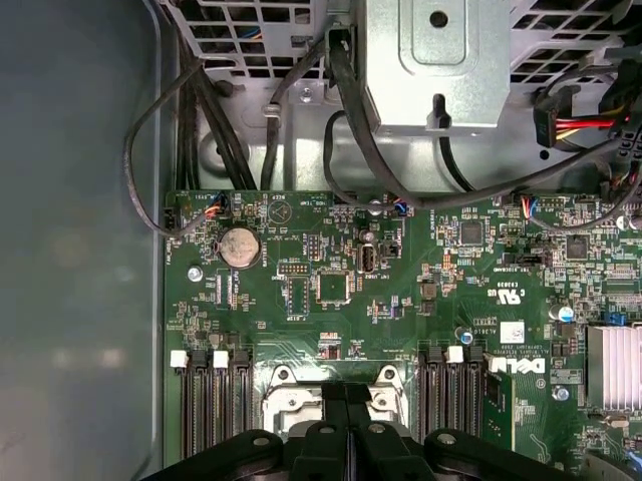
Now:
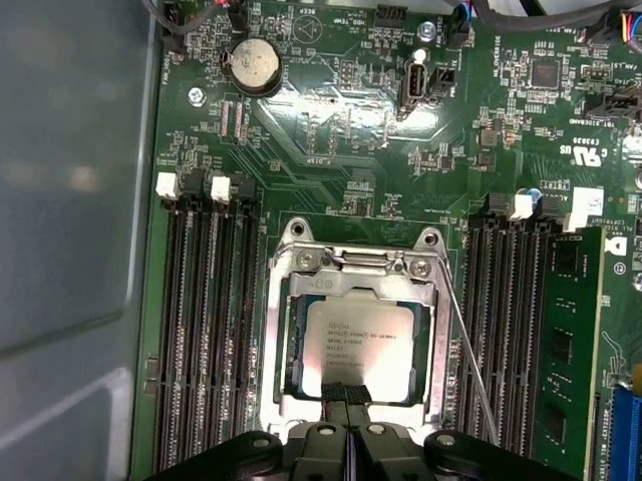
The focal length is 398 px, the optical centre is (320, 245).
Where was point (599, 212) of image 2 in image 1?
[521, 340]
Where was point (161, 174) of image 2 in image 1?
[173, 352]
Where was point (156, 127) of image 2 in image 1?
[164, 300]
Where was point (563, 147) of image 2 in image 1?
[489, 291]
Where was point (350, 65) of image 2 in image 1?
[316, 239]
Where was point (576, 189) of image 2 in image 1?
[502, 324]
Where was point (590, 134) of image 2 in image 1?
[510, 279]
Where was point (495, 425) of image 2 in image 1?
out of view
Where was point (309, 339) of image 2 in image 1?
hidden
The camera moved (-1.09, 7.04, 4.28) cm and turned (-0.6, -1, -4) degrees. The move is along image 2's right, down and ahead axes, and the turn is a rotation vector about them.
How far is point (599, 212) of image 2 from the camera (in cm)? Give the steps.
In image 1: (521, 340)
Lens distortion: small
Corrected for the turn = (521, 340) rotated by (0.6, 1, 4) degrees = (522, 351)
Shift in y = 351 - 212 = 139 px
Pixels from centre = 351 - 245 = 106 px
Depth = (focal length * move down - pixels from centre * move ahead) / shift = (398 * 7.04 - 106 * 4.28) / 139 = (2801.92 - 453.68) / 139 = 2348.24 / 139 = 16.9 cm
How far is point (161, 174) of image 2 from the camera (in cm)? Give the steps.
In image 1: (173, 352)
Lens distortion: small
Corrected for the turn = (173, 352) rotated by (0.6, 1, 4) degrees = (174, 337)
Shift in y = 337 - 174 = 163 px
Pixels from centre = 337 - 245 = 92 px
Depth = (focal length * move down - pixels from centre * move ahead) / shift = (398 * 7.04 - 92 * 4.28) / 163 = (2801.92 - 393.76) / 163 = 2408.16 / 163 = 14.8 cm
